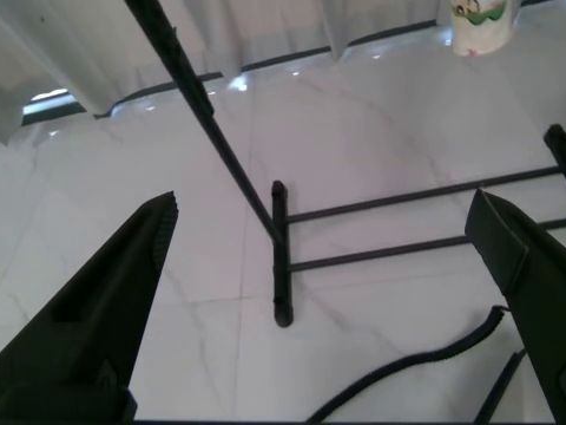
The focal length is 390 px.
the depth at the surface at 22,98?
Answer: That's 1500 mm.
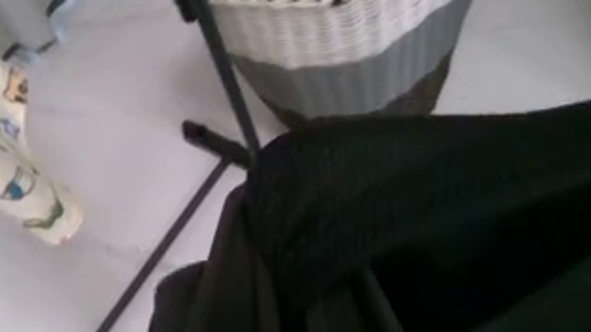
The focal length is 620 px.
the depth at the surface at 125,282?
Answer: That's 1143 mm.
